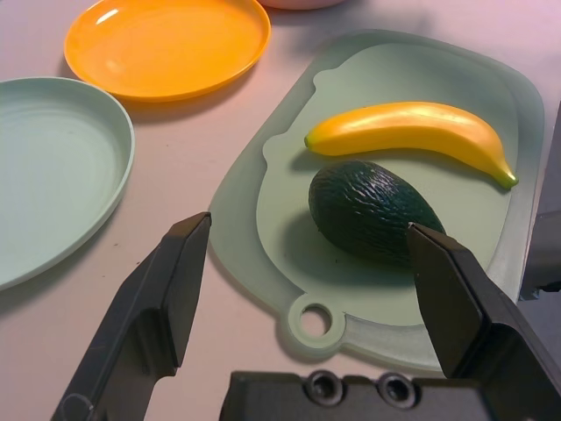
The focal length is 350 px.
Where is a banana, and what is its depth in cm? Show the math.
Pixel: (429, 126)
Opposite edges: (328, 119), (504, 151)
Size in the image = √((504 − 328)² + (151 − 119)²) = 179 px
Real size ≈ 13.6 cm
Depth = focal length × real size / size in the image = 350 × 13.6 / 179 = 26.6 cm
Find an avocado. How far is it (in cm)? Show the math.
Pixel: (363, 206)
Opposite edges: (337, 246), (403, 180)
Size in the image = √((403 − 337)² + (246 − 180)²) = 93 px
Real size ≈ 5.6 cm
Depth = focal length × real size / size in the image = 350 × 5.6 / 93 = 21.1 cm
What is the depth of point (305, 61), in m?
0.349
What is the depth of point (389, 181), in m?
0.200
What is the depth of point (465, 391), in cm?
5.9
